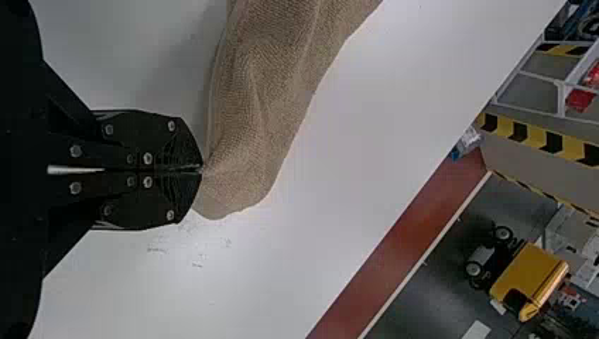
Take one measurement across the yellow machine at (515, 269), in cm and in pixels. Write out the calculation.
Physical span ≈ 70.3 cm
Edges: (494, 298), (533, 246)
Apparent span = √((533 − 494)² + (298 − 246)²) = 65 px
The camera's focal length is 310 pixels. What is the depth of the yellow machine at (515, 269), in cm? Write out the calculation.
Distance from the camera = focal length × physical span ÷ apparent span = 310 × 70.3 ÷ 65 = 335.3 cm
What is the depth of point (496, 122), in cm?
203.9
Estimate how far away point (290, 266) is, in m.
0.388
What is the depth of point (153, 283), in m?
0.284
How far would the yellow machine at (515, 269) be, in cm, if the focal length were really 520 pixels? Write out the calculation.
Distance from the camera = focal length × physical span ÷ apparent span = 520 × 70.3 ÷ 65 = 562.4 cm
